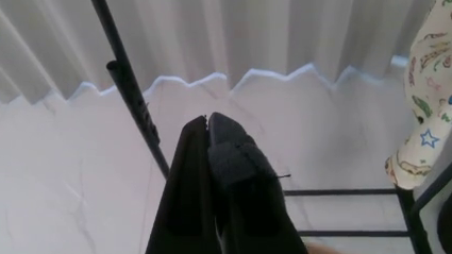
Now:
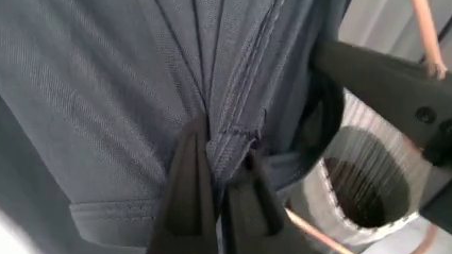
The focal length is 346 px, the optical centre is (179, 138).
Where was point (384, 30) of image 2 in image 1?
out of view
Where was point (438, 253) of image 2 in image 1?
out of view
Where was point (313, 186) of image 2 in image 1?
out of view
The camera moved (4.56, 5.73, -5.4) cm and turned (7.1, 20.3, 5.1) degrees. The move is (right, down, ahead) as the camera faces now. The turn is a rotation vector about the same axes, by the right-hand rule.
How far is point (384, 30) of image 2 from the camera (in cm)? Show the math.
Same point in image 1: out of view, so can't triangulate
Depth ≈ 156.4 cm
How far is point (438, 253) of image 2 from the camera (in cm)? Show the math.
Same point in image 1: out of view, so can't triangulate
Depth ≈ 121.1 cm
